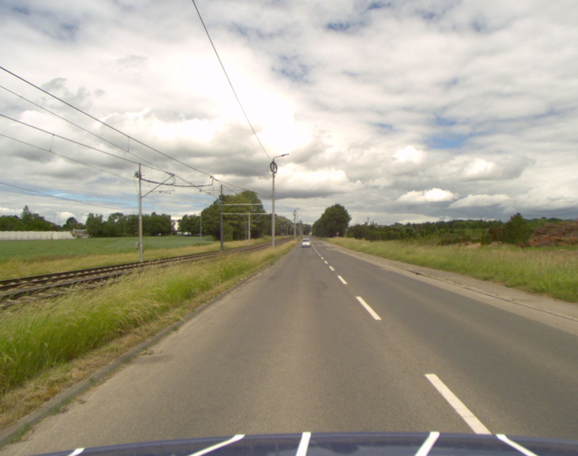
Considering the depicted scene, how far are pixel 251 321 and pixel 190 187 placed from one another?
1088 inches

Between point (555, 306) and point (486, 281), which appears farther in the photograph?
point (486, 281)

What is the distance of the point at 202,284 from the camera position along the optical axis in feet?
30.0

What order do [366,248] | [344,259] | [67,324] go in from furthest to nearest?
1. [366,248]
2. [344,259]
3. [67,324]

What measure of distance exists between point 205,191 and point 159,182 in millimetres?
4309

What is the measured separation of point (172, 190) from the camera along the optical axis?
110 feet

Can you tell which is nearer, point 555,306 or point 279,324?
point 279,324

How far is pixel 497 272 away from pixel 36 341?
46.2 ft

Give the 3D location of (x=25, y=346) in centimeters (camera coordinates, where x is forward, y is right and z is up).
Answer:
(438, -297, -135)

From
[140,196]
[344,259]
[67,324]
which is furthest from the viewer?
[140,196]

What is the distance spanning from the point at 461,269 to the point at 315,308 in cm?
986

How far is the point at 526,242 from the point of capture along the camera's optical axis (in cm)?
4610

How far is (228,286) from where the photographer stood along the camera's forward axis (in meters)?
13.1

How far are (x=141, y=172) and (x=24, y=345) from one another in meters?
31.7

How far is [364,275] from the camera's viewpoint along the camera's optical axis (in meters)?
17.3

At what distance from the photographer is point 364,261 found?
90.3 feet

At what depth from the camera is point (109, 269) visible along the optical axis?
2356 centimetres

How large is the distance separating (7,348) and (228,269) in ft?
34.6

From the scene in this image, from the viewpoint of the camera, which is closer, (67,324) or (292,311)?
(67,324)

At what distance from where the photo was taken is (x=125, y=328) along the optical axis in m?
5.74

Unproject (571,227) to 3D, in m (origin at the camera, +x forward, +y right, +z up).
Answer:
(60.91, 47.14, 0.07)

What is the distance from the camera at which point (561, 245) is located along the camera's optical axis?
39869 millimetres

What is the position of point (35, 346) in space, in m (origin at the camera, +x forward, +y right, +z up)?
(4.34, -2.83, -1.32)
